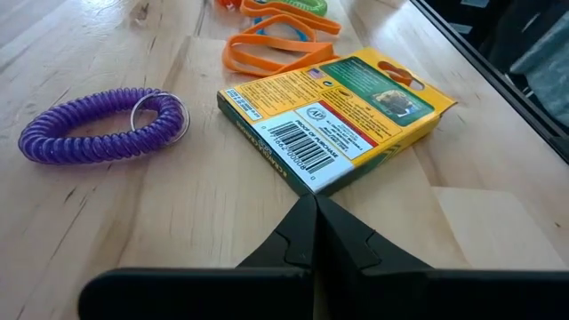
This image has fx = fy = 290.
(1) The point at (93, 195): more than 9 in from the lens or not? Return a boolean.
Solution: false
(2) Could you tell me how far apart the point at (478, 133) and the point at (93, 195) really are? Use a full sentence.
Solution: The distance separating the point at (478, 133) and the point at (93, 195) is roughly 7.0 in.
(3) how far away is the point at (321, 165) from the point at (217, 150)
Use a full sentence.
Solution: Going straight from the point at (217, 150) to the point at (321, 165) covers 1.6 in.
